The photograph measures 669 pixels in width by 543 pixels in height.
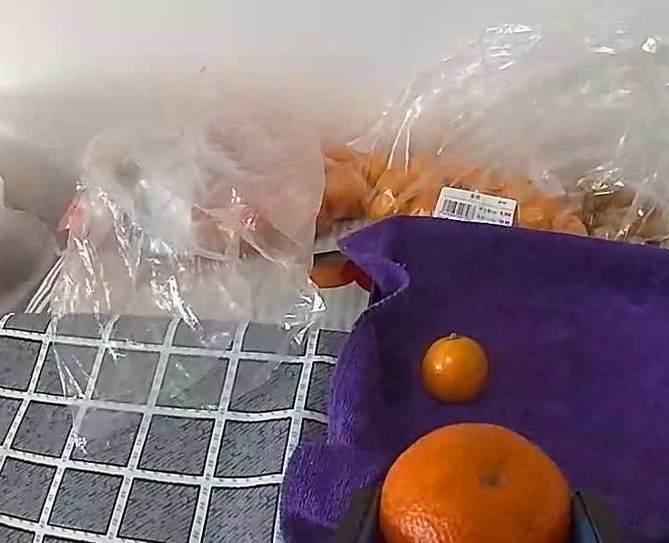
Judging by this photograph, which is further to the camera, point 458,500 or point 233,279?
point 233,279

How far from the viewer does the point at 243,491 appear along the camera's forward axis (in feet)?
0.81

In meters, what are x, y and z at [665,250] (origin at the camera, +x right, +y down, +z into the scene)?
(0.227, -0.021, 0.341)

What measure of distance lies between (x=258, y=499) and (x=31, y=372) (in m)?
0.17

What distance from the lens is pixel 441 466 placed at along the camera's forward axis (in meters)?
0.10

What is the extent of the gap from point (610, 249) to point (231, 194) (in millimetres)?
253

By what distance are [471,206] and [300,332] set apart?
0.16 m

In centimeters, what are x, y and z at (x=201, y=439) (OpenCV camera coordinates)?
(-7.1, 8.2, 27.3)

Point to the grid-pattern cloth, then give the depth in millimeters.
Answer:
(121, 505), 242 millimeters

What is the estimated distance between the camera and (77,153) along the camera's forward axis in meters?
0.53

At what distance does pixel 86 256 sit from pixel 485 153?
29.3cm

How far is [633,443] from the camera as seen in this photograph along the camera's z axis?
250mm

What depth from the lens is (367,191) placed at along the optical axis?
0.43 meters

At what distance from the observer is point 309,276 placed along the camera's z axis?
306 mm

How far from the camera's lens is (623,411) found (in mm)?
268

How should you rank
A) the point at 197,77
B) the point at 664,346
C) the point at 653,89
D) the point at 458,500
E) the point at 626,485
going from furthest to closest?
1. the point at 197,77
2. the point at 653,89
3. the point at 664,346
4. the point at 626,485
5. the point at 458,500

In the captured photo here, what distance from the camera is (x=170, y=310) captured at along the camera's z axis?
32.9 centimetres

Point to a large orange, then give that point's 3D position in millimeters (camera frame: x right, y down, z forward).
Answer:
(476, 518), at (25, 46, 94)
